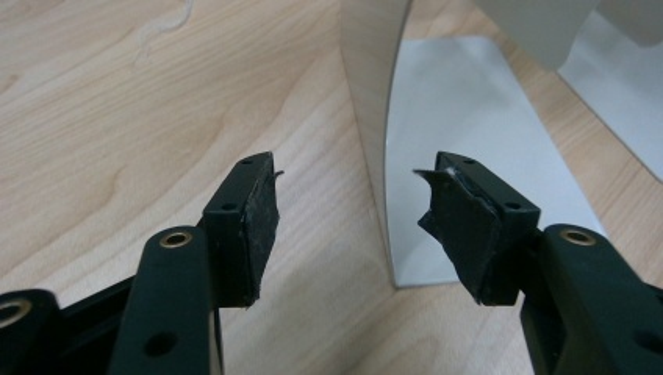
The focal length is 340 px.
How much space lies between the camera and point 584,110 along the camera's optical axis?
0.164m

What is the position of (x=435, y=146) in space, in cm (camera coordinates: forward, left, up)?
(15.1, -4.6, 1.9)

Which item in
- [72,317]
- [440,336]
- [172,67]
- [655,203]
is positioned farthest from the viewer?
[172,67]

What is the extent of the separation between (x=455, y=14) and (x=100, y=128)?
0.681 ft

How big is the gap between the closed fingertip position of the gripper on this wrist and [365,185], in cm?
2.9

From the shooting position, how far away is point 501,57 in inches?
7.34

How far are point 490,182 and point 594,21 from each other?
0.200m

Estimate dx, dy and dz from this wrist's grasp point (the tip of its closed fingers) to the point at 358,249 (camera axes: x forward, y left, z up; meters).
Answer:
(0.014, 0.000, -0.021)

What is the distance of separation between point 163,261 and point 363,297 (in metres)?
0.071

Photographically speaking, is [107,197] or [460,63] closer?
[107,197]

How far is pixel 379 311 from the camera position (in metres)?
0.113

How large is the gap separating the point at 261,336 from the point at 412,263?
0.187 feet

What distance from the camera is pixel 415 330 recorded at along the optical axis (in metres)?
0.110

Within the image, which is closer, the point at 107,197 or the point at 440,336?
the point at 440,336

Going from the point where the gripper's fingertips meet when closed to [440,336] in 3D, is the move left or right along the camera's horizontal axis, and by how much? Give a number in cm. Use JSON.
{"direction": "right", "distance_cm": 2.5}

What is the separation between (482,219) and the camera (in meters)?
0.077

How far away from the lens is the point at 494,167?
145 millimetres

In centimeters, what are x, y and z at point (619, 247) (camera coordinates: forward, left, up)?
(12.5, -10.7, -2.2)

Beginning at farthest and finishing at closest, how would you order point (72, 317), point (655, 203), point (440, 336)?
point (655, 203)
point (440, 336)
point (72, 317)

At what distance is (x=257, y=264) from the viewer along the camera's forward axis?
3.29 inches

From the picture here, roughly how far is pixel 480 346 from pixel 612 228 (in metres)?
0.073

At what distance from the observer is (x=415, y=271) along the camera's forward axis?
0.121m

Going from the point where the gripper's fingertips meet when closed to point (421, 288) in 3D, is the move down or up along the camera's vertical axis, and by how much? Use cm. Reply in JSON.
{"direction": "down", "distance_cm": 3.3}

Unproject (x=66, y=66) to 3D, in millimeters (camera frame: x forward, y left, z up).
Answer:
(182, 143, 66)

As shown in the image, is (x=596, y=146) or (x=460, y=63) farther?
(x=460, y=63)

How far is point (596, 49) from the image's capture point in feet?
0.624

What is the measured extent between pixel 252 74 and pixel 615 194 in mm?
174
